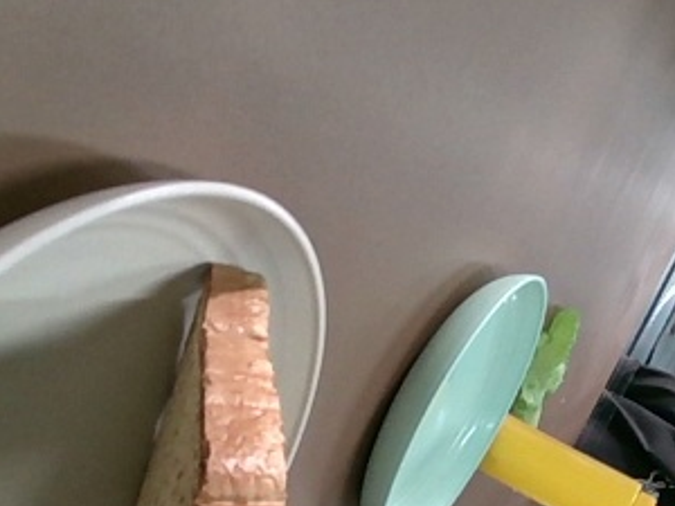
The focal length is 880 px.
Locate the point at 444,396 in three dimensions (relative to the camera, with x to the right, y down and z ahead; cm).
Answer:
(6.7, 9.0, 53.7)

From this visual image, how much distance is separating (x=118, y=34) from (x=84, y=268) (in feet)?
0.172

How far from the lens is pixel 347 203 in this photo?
13.09 inches

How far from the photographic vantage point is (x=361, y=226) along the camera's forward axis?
1.146 ft

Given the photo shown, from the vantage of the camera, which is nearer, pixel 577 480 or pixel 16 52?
pixel 16 52

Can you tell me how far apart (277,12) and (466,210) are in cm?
21.6

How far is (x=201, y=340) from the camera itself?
0.219 metres

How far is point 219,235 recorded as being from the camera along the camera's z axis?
238mm

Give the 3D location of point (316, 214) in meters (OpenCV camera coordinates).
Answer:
(-0.007, -0.013, 0.315)

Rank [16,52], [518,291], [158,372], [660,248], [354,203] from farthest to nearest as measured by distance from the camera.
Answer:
[660,248]
[518,291]
[354,203]
[158,372]
[16,52]

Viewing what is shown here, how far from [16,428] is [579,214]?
530 millimetres

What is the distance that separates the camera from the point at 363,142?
32.2 centimetres

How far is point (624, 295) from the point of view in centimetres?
107.8

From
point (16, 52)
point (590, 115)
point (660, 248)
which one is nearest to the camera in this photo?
point (16, 52)

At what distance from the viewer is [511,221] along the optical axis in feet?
1.702

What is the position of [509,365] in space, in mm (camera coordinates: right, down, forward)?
(118, 77, 587)

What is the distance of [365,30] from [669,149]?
691mm

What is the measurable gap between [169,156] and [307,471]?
0.222m

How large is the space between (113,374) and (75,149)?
0.214ft

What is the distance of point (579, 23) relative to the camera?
0.472 metres

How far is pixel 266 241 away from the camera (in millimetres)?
249

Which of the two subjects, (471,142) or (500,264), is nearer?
(471,142)
